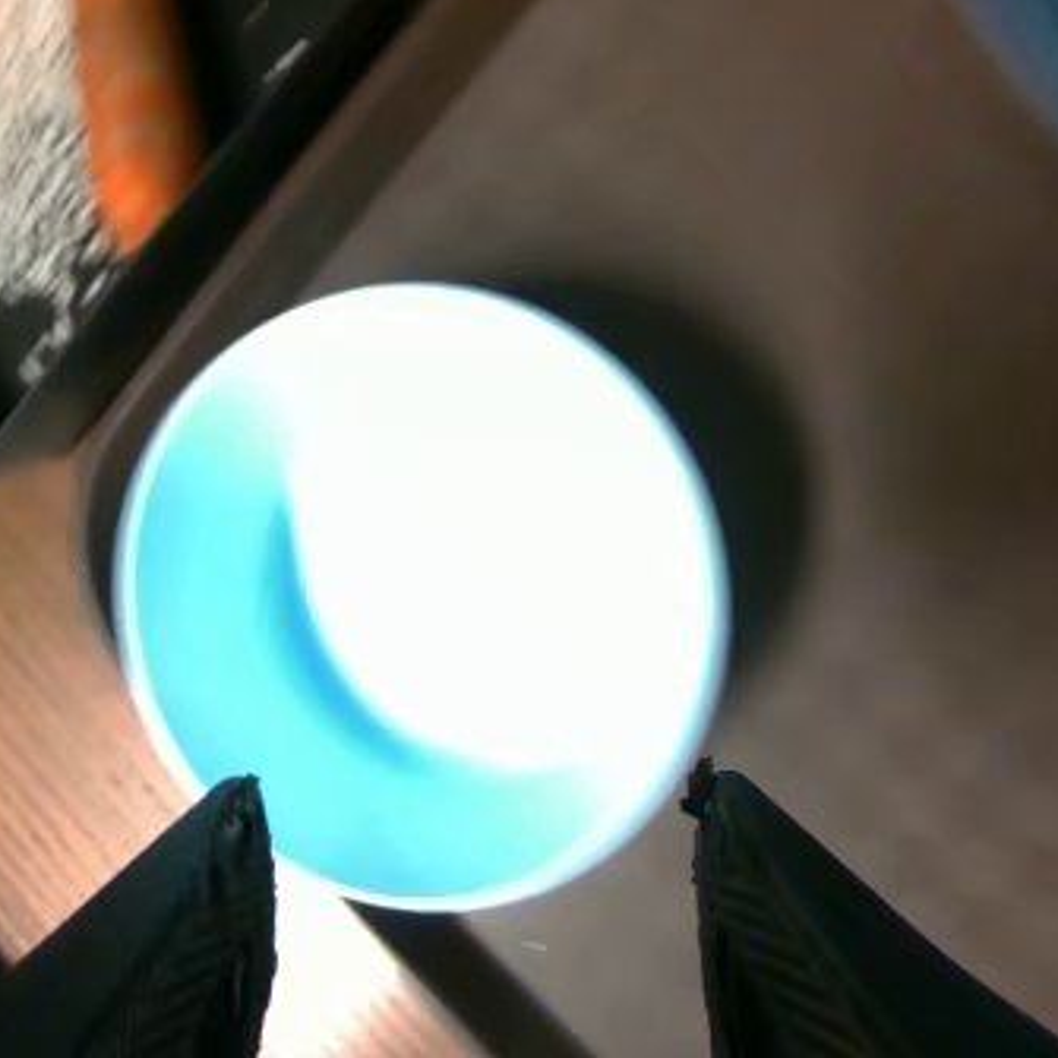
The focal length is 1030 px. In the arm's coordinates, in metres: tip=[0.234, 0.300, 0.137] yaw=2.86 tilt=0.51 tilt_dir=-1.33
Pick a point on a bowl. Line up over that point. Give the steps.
Bowl: at (424, 582)
Where the gripper would land: (629, 651)
Offset right in the image ≈ -0.049 m
Offset up in the image ≈ 0.013 m
Image right, in the arm's axes = (cos(yaw), sin(yaw)) = (cos(2.86), sin(2.86)) = (-0.961, 0.278)
Image up, in the arm's axes = (-sin(yaw), cos(yaw)) = (-0.278, -0.961)
Move = offset right × image right + offset up × image up = -0.049 × (-0.961, 0.278) + 0.013 × (-0.278, -0.961) = (0.043, -0.026) m
Goal = tip + move = (0.234, 0.300) + (0.043, -0.026) = (0.277, 0.274) m
Distance to move = √(0.043² + (-0.026)²) = 0.050 m
Lined up to begin with (within 0.02 m)? 0.050 ≥ 0.02, so no
